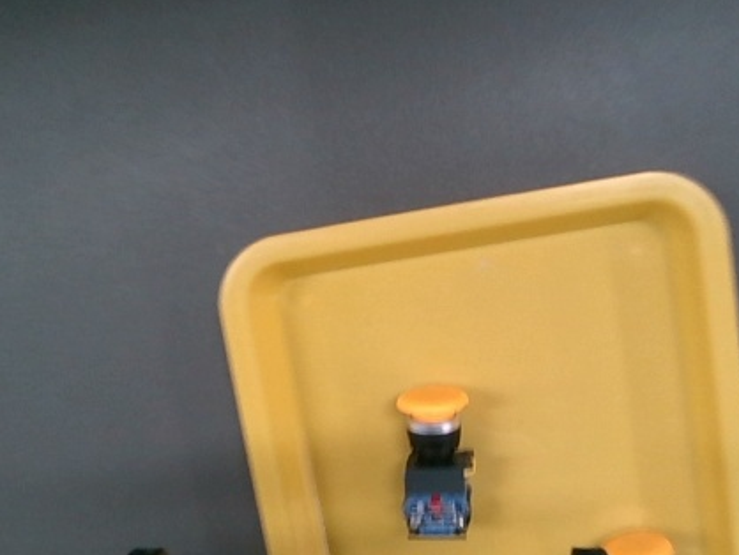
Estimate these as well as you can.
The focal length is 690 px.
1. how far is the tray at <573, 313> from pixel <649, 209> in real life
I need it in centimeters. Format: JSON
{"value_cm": 6.8}
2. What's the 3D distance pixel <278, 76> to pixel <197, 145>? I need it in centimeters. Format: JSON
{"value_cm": 6.2}
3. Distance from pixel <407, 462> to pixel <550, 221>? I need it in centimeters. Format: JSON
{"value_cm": 15.1}
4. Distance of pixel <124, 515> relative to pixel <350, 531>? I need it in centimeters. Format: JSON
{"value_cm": 14.7}
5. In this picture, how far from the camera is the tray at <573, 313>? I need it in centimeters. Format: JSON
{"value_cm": 37.6}
